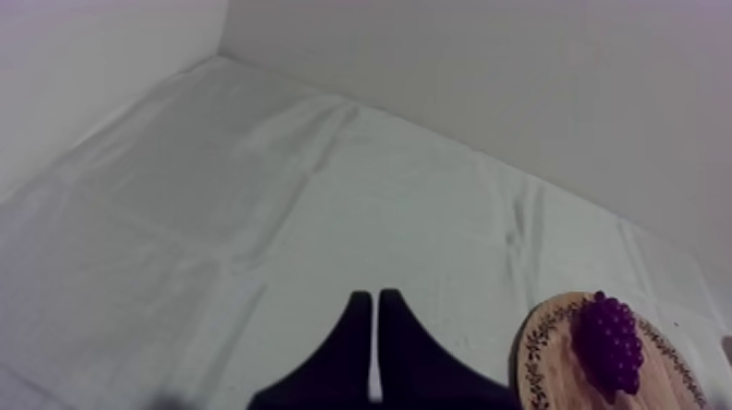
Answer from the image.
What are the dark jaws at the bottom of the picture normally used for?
They are used for gripping and picking up objects.

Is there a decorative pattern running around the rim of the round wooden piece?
Yes, a dark leafy pattern.

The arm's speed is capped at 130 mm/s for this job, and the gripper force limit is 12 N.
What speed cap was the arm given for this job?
The arm's speed is capped at 130 mm/s.

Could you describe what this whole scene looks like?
A pale, creased sheet covers a surface that meets plain light walls at a corner. At the lower right, a bunch of purple grapes rests on a round wooden board with a patterned border. The dark tips of a gripper poke in from the bottom edge.

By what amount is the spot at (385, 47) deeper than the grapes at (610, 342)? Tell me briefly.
By about 272 millimetres.

